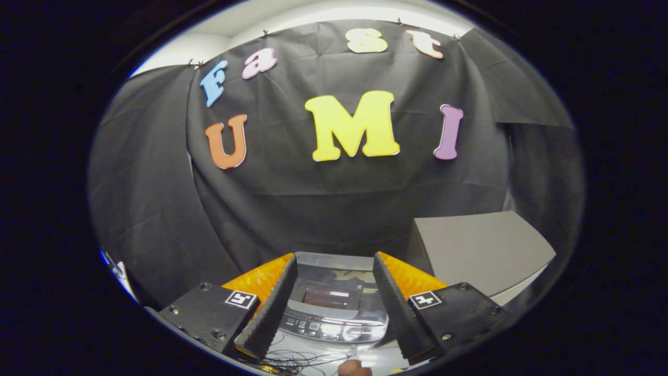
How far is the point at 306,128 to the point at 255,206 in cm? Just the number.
54.0

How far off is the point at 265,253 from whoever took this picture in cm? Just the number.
98.1

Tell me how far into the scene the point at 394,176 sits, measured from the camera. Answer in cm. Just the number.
68.6

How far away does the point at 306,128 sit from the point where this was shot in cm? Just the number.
64.9

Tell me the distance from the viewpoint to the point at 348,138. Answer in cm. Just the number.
64.3

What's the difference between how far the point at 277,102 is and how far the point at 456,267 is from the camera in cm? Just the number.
39.0

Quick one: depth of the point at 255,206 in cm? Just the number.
83.3

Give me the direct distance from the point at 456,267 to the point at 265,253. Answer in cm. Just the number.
109.4

